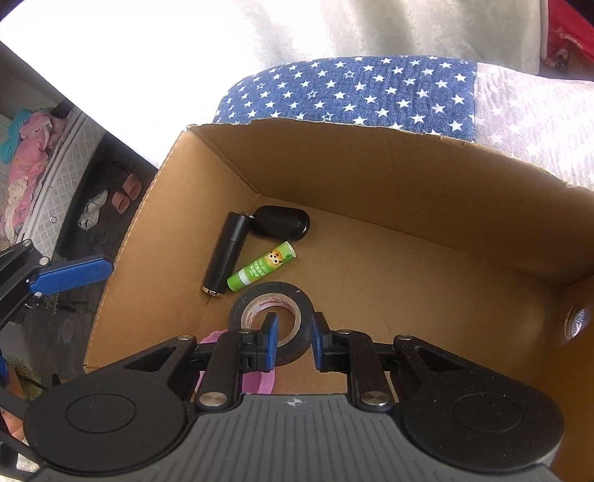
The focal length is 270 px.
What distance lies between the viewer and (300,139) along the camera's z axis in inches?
5.97

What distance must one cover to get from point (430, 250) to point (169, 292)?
21.6 cm

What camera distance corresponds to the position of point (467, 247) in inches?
6.63

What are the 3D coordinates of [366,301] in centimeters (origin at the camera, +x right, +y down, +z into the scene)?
(5.3, 3.6, 19.9)

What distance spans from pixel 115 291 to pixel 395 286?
21.0 cm

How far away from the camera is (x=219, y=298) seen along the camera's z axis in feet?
0.843

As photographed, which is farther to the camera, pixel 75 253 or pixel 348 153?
pixel 75 253

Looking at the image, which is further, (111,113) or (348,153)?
(111,113)

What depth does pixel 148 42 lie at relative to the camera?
0.783 ft

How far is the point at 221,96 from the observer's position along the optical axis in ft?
1.278

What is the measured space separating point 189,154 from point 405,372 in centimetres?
20.4

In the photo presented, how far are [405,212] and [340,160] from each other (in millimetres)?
57

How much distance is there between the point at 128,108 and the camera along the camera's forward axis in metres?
0.253

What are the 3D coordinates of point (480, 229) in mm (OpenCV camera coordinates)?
(113, -14, 140)

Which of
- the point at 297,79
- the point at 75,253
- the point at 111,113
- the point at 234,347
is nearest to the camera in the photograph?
the point at 234,347

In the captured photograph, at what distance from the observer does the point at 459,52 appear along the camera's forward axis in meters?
0.598

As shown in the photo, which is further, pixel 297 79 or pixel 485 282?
pixel 297 79

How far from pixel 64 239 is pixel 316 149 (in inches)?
72.65

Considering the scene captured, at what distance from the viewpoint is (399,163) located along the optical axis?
5.14 inches

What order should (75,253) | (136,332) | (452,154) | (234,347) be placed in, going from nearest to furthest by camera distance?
(234,347) → (452,154) → (136,332) → (75,253)

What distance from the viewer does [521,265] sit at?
144 mm

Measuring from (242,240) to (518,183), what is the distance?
218 mm

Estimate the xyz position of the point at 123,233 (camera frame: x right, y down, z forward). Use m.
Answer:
(-0.905, -0.101, 1.267)
